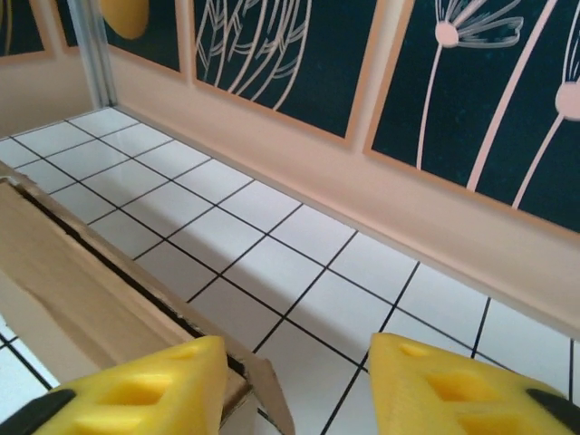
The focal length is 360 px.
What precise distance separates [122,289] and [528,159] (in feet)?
1.44

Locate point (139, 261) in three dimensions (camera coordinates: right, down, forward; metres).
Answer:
(-0.191, 0.051, 0.453)

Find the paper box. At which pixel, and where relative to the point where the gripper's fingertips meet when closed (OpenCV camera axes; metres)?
(82, 273), offset (-0.140, 0.000, 0.144)

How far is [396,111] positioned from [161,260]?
0.36 metres

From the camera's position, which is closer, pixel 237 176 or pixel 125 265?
pixel 125 265

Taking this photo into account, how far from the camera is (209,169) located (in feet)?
2.06

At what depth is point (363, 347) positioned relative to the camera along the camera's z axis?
0.40m

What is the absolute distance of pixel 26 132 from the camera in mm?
653

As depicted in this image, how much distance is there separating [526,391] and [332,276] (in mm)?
413

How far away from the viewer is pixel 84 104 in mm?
787

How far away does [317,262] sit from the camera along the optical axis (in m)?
0.49

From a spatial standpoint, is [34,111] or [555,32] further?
[34,111]

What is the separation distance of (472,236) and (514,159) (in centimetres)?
11.8

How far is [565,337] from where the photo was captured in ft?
1.44

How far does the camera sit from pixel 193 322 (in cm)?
21.7

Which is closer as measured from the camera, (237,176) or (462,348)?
(462,348)

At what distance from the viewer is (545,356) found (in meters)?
0.41

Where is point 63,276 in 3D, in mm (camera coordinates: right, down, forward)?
(-148, 36, 233)
